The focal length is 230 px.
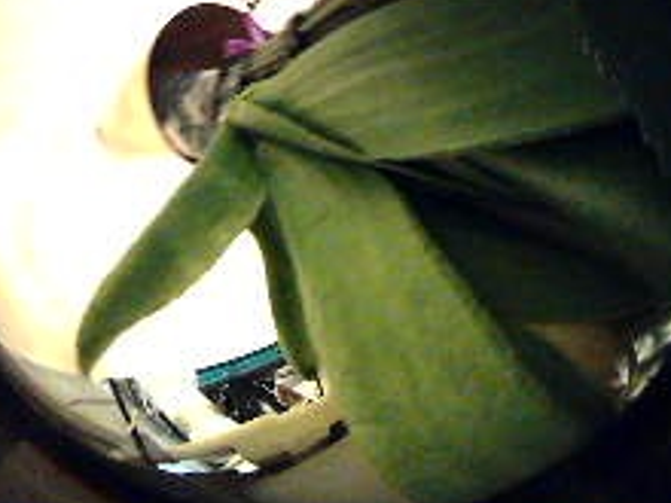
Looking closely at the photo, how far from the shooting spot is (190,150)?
0.095m

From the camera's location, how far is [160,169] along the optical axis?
292 mm

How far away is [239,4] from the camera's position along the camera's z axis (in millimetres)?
257

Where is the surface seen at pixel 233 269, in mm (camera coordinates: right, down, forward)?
(-193, 49, 468)

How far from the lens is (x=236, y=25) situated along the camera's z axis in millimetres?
81

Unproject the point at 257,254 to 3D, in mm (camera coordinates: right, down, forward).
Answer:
(-161, 15, 514)

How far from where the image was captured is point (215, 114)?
9.1cm

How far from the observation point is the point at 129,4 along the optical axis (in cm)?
12.3

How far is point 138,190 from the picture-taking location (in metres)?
0.277

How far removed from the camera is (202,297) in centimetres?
42.4

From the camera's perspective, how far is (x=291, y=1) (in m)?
1.009
